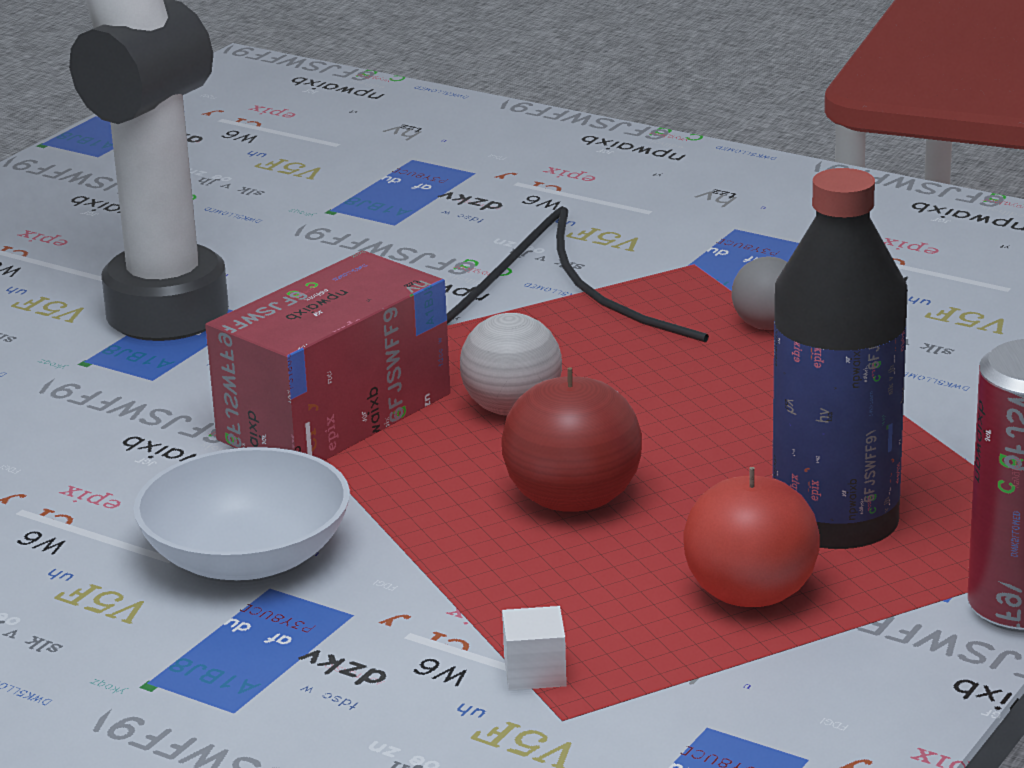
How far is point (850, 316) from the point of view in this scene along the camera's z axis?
129.7 cm

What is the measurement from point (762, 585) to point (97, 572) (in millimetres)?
339

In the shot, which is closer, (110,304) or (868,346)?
(868,346)

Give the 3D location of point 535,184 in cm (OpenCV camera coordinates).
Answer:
(1.6, -13.2, 178.6)

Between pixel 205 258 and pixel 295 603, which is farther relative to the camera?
pixel 205 258

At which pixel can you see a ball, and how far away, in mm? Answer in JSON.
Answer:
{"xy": [507, 360], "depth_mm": 1461}

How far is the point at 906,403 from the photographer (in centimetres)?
149.5

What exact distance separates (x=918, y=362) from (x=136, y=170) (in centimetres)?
46.4

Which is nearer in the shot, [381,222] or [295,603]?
[295,603]

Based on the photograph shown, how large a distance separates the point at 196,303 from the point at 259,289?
0.074 meters

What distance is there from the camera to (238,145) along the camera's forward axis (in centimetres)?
186.5

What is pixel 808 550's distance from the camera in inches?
50.69

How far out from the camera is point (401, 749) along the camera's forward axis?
3.990 feet

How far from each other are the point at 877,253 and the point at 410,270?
0.304m

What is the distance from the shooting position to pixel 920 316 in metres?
1.591

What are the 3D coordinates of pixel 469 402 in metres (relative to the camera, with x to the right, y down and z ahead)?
(-0.024, 0.010, 1.512)

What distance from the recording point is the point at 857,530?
135.3 cm

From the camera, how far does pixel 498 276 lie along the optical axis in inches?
65.14
